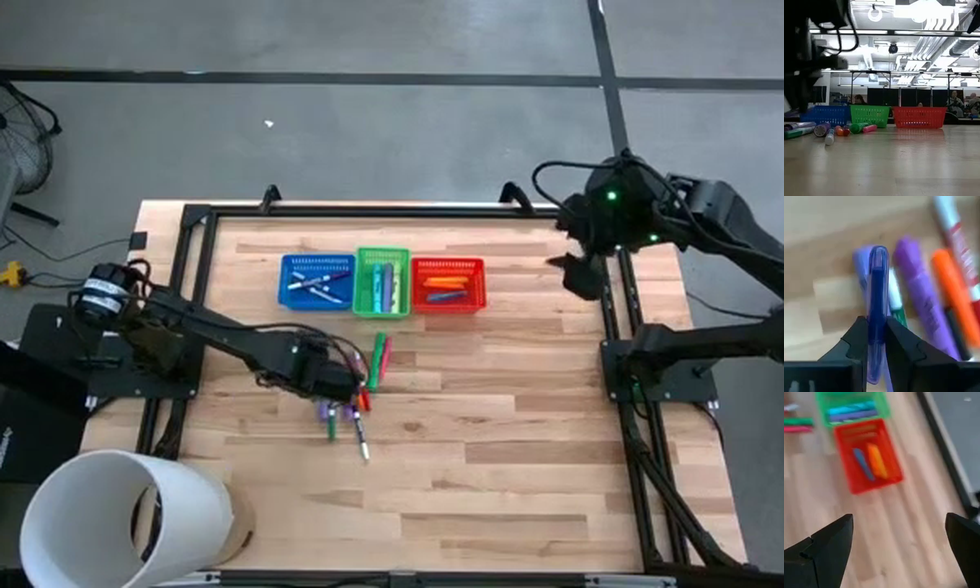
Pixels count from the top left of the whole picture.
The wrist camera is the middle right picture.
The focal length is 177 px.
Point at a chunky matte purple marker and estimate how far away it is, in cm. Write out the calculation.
Position in the image: (922, 294)
Edges: (913, 306), (939, 296)
Size in pixels = sqrt((939 - 913)**2 + (306 - 296)**2) = 28 px
True size ~ 2.1 cm
Depth = focal length * true size / size in pixels = 177 * 2.1 / 28 = 13.3 cm
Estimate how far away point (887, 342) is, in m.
0.091
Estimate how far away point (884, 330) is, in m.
0.097
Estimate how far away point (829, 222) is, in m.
0.132
